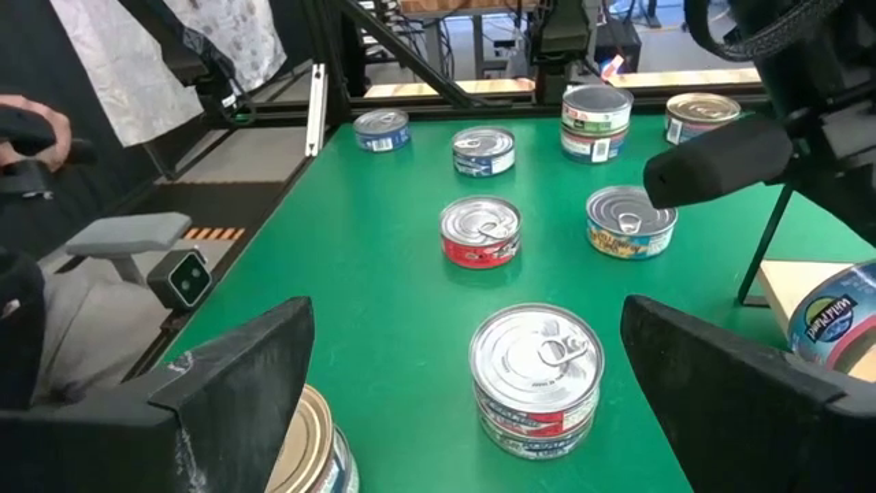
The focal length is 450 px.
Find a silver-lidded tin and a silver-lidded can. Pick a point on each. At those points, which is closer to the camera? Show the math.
Silver-lidded tin: pixel (537, 356), depth: about 29.7 cm
Silver-lidded can: pixel (482, 143), depth: about 60.6 cm
Comparison: 29.7 < 60.6
Closer to the camera: silver-lidded tin
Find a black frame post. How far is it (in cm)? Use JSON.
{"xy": [746, 300], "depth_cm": 37.6}
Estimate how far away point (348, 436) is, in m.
0.330
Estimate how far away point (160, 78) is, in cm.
239.1
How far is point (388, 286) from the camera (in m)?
0.452
